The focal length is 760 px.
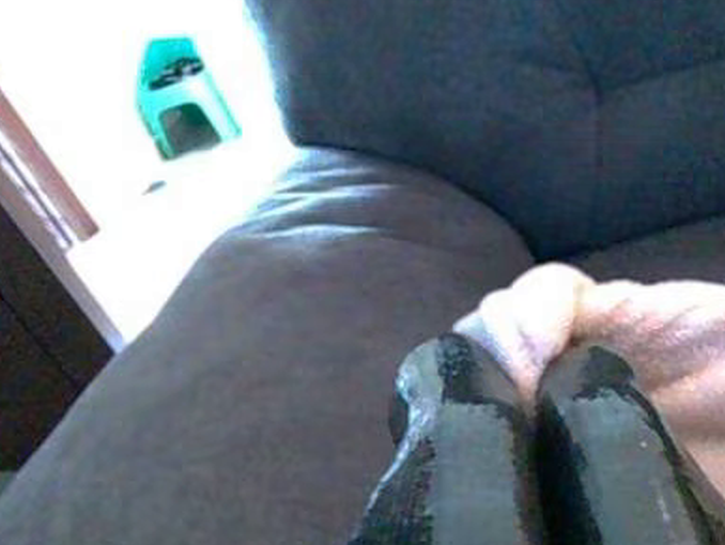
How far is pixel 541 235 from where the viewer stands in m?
0.682

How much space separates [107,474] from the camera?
40.8 centimetres

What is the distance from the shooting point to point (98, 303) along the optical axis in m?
1.275

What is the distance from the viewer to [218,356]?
0.475 metres

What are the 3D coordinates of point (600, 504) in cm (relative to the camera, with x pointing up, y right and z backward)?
(-2.0, 2.0, -6.1)

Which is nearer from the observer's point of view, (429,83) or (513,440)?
(513,440)

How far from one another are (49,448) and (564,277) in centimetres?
43.5

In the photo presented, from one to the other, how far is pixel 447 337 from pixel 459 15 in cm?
60.5

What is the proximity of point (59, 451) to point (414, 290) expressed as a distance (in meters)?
0.254

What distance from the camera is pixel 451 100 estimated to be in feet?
2.180

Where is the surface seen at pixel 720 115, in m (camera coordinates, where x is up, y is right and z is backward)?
(0.129, 0.294, -0.605)

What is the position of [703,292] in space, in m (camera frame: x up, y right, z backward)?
(-0.003, 0.050, -0.107)

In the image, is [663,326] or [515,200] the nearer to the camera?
[663,326]

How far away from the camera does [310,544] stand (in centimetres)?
36.4

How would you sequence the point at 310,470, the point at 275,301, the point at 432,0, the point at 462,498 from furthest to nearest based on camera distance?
1. the point at 432,0
2. the point at 275,301
3. the point at 310,470
4. the point at 462,498

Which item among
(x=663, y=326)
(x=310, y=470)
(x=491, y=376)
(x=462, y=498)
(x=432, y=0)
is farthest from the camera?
(x=432, y=0)

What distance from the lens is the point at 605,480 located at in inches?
2.45

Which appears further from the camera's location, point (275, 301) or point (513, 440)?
point (275, 301)

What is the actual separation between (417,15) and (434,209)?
16.9cm

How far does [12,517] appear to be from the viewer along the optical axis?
41.2 cm

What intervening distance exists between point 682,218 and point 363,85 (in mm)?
307

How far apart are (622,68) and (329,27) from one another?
0.261 metres

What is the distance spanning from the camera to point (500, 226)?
0.670 meters
